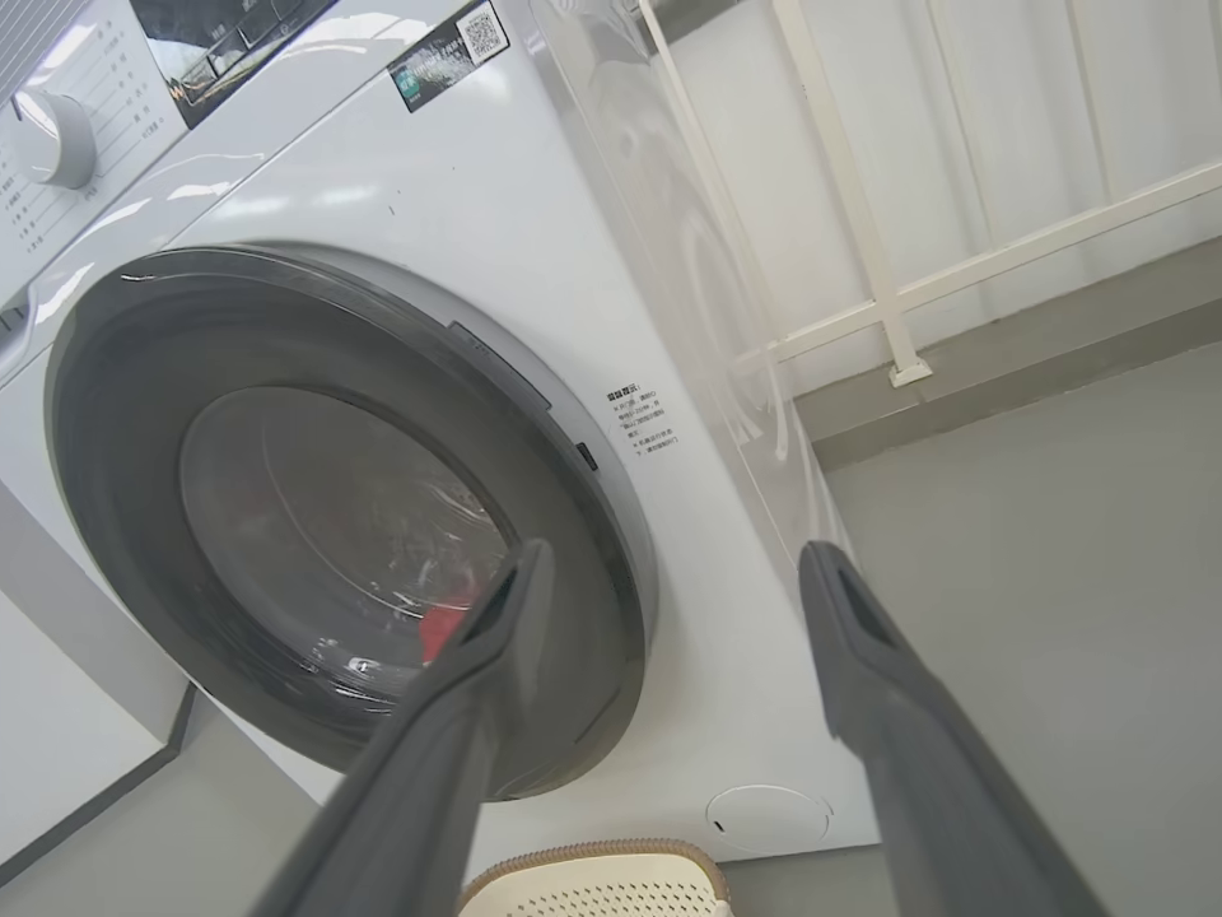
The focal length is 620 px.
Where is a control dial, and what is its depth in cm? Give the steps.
Position in the image: (52, 136)
Opposite edges: (54, 93), (57, 186)
Apparent span = sqrt((57 - 54)^2 + (186 - 93)^2) = 93 px
Actual span ≈ 5.3 cm
Depth = focal length * actual span / apparent span = 620 * 5.3 / 93 = 35.3 cm
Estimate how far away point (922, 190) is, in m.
1.18
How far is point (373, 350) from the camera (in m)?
0.34
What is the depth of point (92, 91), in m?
0.35
